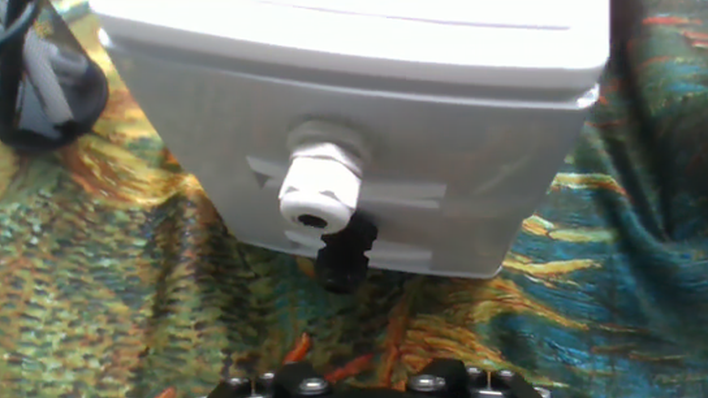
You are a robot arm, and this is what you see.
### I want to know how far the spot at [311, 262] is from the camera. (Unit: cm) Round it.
36 centimetres

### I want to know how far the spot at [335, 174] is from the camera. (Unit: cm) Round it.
20 centimetres

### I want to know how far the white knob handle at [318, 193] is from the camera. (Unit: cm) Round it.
20 centimetres

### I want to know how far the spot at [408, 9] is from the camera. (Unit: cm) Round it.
19 centimetres

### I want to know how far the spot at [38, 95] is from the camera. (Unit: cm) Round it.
39 centimetres

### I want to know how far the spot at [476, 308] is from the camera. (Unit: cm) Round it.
35 centimetres

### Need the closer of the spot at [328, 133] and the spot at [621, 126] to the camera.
the spot at [328, 133]

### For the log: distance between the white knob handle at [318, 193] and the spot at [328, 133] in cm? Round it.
2 centimetres

